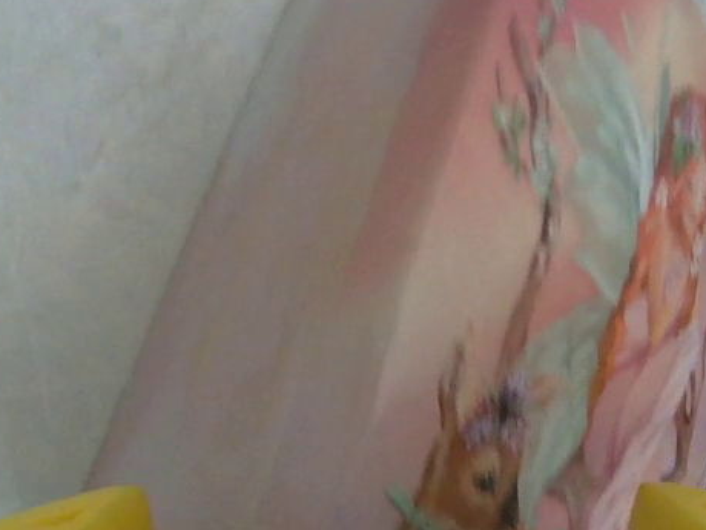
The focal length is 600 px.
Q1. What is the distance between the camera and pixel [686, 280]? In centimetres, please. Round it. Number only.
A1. 13

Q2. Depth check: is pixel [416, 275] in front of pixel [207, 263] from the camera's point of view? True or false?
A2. True.

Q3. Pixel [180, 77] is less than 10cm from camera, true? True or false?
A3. False.

